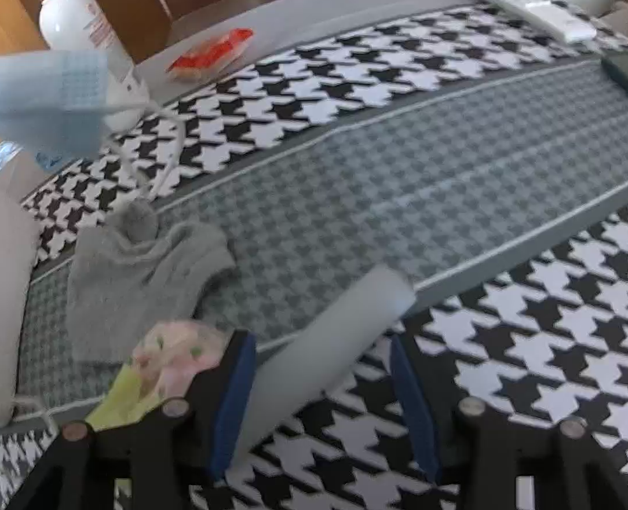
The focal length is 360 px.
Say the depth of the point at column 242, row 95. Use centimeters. 24.0 cm from the camera.
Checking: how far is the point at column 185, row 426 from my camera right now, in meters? Somewhere near 0.073 m.
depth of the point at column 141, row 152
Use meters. 0.240 m from the camera.
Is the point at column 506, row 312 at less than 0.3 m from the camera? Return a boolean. true
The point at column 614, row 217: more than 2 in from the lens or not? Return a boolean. true
